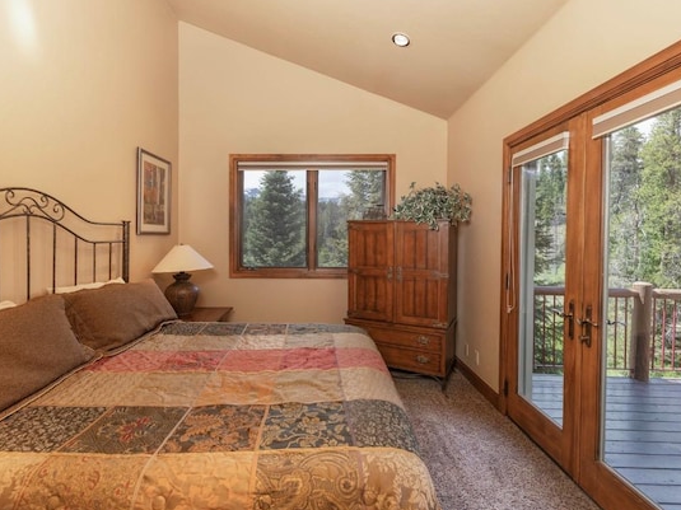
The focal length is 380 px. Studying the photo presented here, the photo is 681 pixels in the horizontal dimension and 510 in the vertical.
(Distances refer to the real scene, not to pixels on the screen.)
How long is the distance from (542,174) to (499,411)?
69.3 inches

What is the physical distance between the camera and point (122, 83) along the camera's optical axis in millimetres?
2845

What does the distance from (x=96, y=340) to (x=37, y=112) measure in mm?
1314

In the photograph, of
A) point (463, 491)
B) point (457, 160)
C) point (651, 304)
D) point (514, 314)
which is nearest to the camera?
point (651, 304)

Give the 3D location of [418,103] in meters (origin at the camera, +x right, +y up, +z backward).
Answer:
(0.79, 1.57, -3.95)

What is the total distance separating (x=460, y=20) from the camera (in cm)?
248

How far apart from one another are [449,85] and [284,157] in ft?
5.82

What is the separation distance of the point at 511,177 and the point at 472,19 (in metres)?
1.09

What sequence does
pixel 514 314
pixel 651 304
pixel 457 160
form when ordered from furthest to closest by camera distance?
pixel 457 160
pixel 514 314
pixel 651 304

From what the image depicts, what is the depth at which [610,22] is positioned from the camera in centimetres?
185

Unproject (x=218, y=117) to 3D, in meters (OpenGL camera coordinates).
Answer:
(-1.35, 1.51, -4.04)

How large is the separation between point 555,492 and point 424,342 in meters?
1.45

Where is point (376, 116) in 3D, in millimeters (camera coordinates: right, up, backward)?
(375, 1512, -4119)

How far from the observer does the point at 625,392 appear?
190 centimetres

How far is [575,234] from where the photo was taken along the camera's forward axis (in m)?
2.12

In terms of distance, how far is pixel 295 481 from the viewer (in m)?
1.02

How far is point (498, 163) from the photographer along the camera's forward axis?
10.0 ft

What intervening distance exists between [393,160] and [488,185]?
3.94 feet

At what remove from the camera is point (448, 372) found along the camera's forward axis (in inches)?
136

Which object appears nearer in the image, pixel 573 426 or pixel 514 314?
pixel 573 426

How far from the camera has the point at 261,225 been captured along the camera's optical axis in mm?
4179

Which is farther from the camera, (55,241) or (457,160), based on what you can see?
(457,160)
